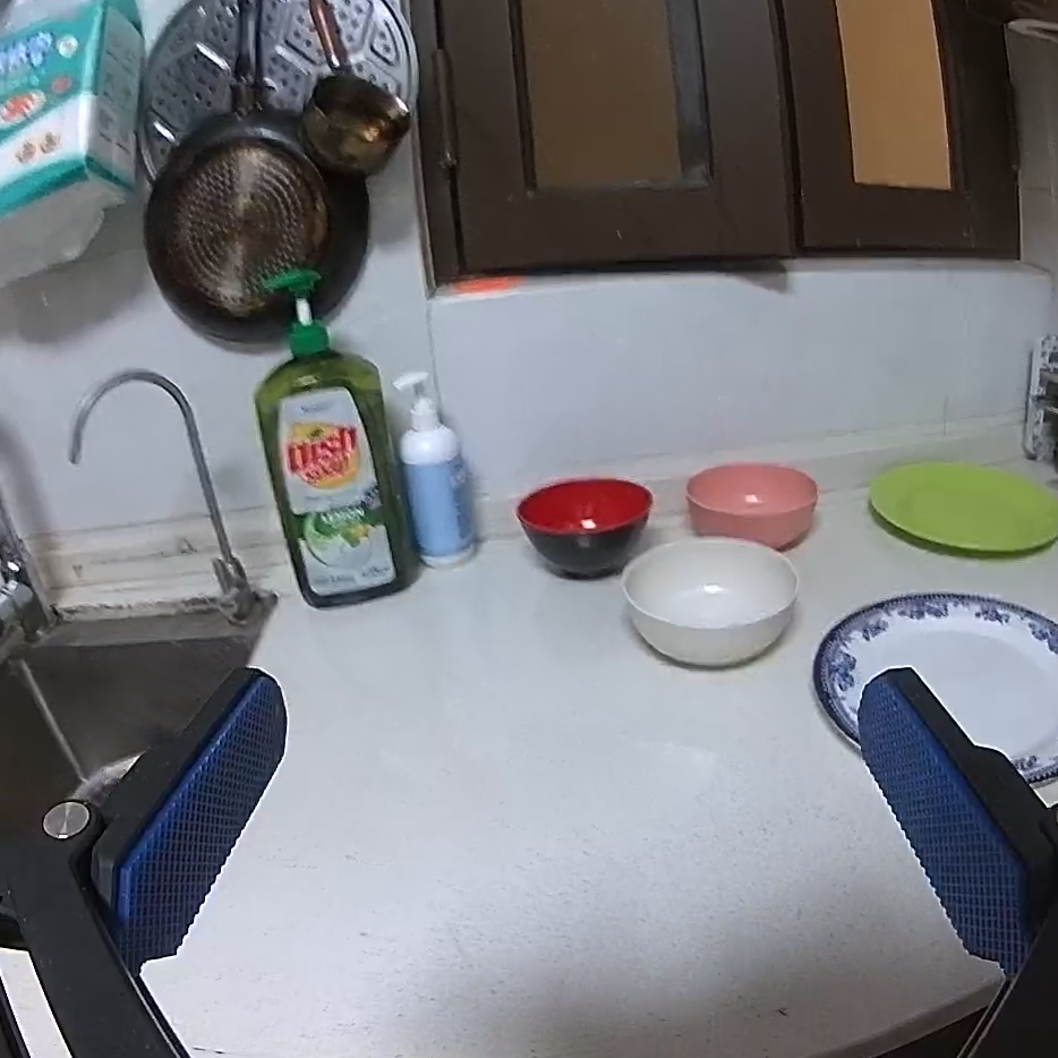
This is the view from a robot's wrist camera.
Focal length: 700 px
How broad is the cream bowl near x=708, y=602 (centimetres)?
12.6 cm
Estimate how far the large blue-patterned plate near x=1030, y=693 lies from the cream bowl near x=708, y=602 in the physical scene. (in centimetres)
26.3 cm
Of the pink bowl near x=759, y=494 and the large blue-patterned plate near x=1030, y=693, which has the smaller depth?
the large blue-patterned plate
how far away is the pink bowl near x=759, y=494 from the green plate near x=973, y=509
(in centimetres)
24.2 cm
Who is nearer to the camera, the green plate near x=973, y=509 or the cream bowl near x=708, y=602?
the cream bowl
